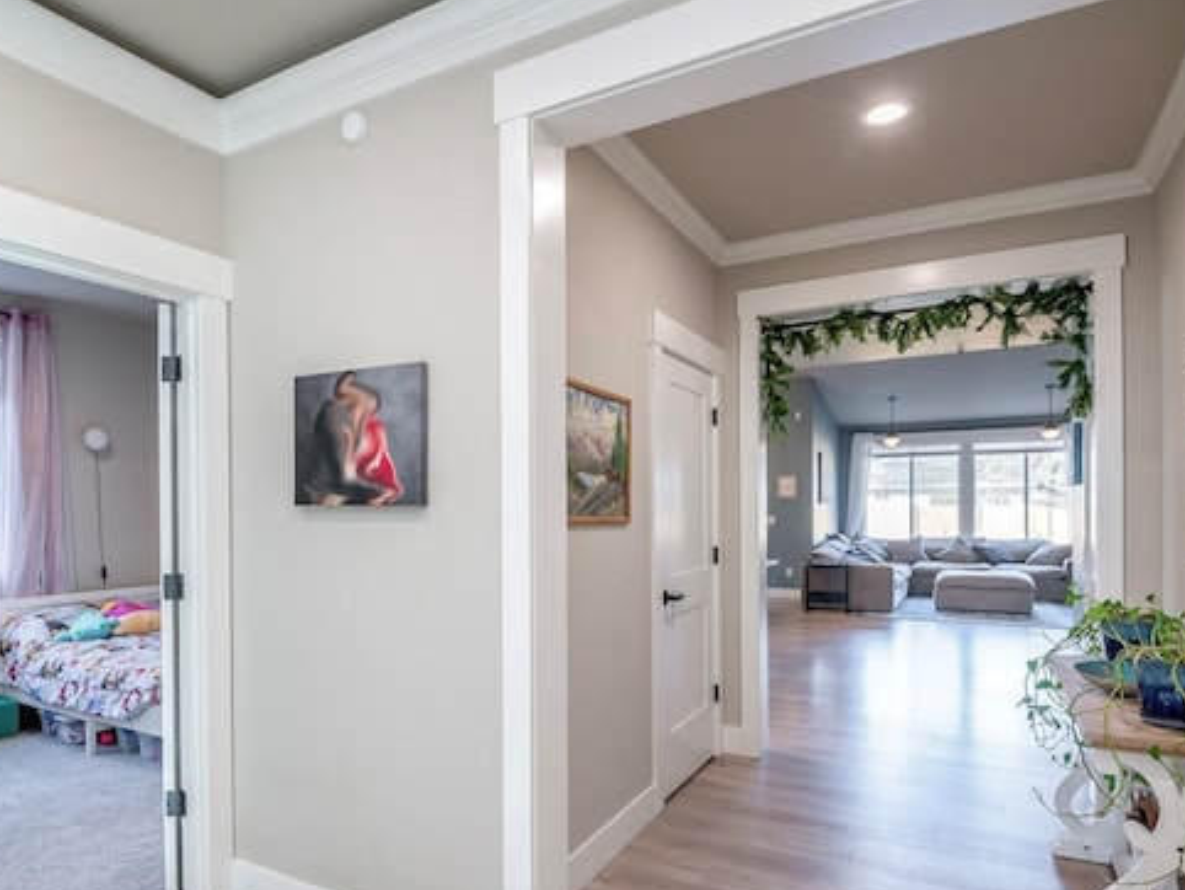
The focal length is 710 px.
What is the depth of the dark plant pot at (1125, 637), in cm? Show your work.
Opposite edges: (1102, 638), (1152, 638)
True span ≈ 15.2 cm
Apparent span = 1152 - 1102 = 50 px
Depth = focal length * true span / apparent span = 710 * 15.2 / 50 = 215.8 cm
